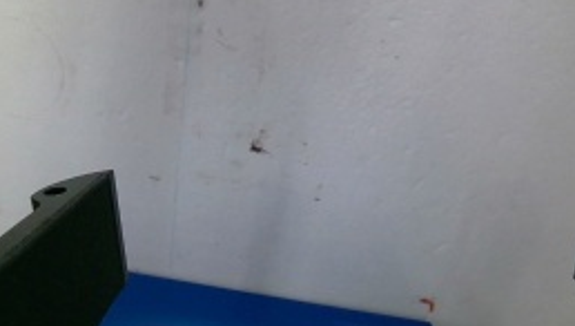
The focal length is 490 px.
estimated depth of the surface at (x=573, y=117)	24 cm
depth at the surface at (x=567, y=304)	27 cm
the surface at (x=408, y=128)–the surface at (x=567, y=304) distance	14 cm
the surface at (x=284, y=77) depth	24 cm
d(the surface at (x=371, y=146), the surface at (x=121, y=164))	13 cm
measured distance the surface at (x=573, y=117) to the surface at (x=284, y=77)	15 cm
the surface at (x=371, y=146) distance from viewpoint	25 cm
